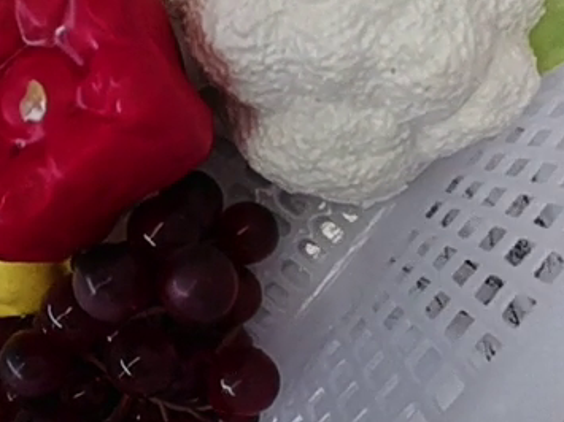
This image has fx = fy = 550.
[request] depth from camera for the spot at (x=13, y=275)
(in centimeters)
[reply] The camera is 15.0 cm from the spot at (x=13, y=275).
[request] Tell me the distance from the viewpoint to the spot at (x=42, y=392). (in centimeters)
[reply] The camera is 13.5 cm from the spot at (x=42, y=392).
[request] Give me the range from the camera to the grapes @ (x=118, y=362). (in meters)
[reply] I'd estimate 0.133 m.
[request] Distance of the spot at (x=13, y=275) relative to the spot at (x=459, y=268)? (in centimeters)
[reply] They're about 12.5 cm apart.
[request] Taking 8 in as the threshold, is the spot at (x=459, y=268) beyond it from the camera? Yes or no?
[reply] no
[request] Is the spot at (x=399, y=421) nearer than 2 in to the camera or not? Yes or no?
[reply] no
